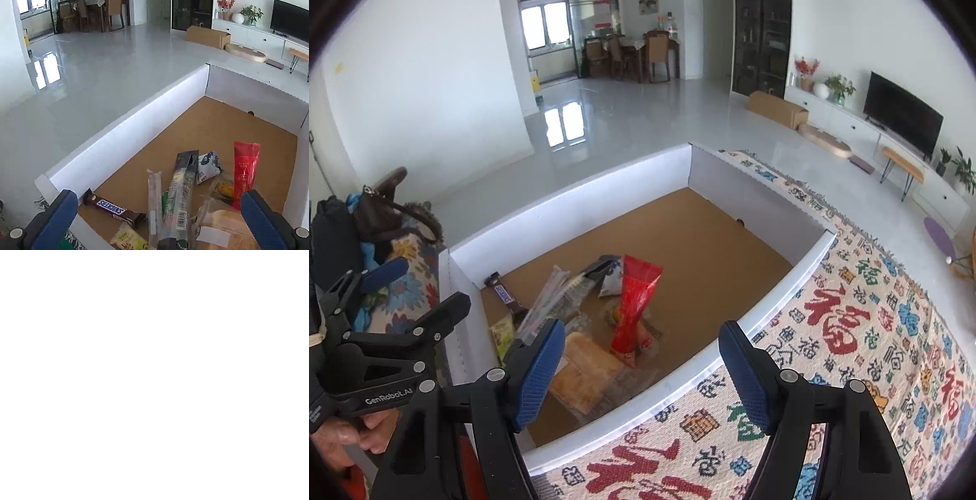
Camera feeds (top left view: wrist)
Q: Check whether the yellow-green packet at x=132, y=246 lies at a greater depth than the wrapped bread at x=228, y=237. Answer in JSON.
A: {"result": true}
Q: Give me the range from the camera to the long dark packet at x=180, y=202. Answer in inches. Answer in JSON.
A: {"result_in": 9.6}
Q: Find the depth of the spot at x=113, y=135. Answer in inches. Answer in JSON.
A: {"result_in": 10.6}
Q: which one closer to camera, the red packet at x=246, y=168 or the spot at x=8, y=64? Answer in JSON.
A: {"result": "red packet at x=246, y=168"}
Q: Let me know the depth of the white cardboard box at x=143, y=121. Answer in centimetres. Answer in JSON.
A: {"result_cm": 31.8}
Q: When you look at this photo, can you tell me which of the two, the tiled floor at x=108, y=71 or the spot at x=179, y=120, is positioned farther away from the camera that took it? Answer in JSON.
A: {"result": "tiled floor at x=108, y=71"}
